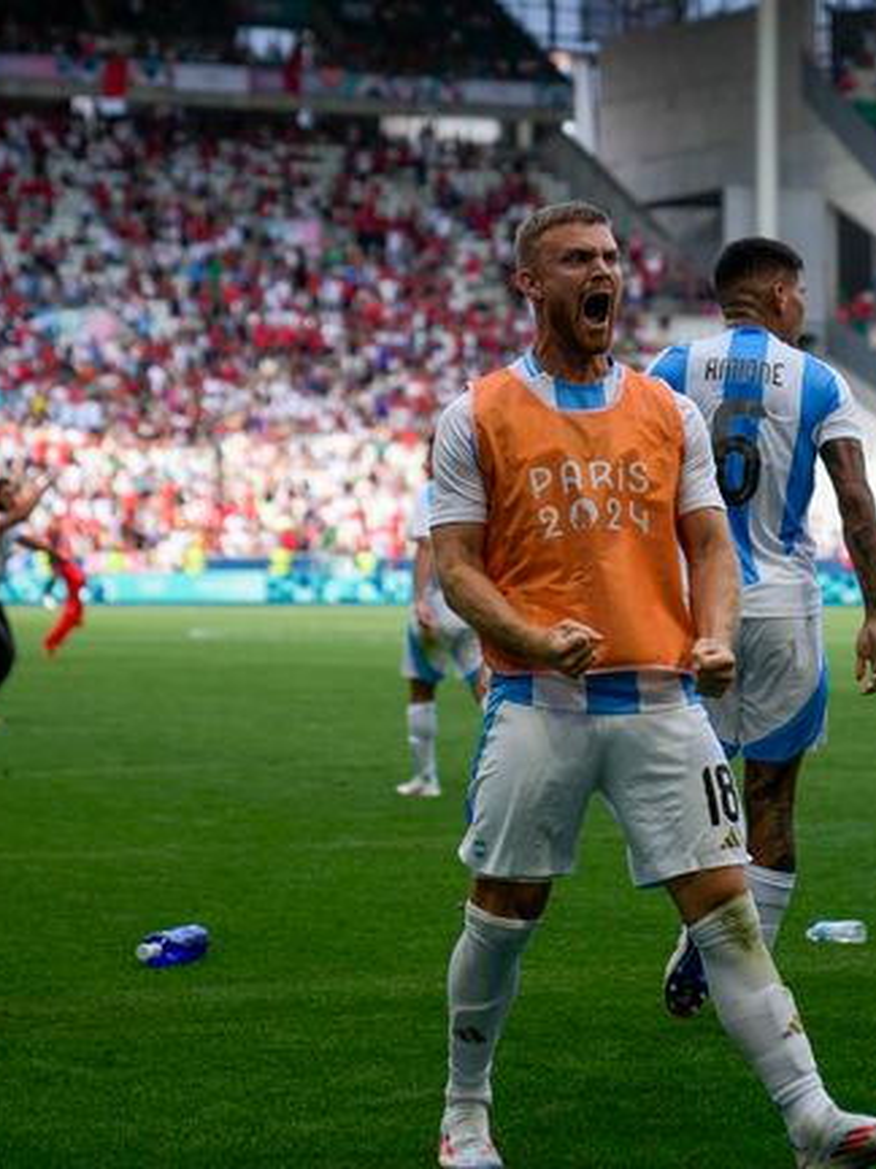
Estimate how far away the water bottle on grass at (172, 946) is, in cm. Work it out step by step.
Edges: (135, 952), (210, 941)
Physical span ≈ 28.0 cm
Apparent span = √((210 − 135)² + (952 − 941)²) = 76 px
Focal length ≈ 2620 px
Distance from the camera = focal length × physical span ÷ apparent span = 2620 × 28.0 ÷ 76 = 965.3 cm
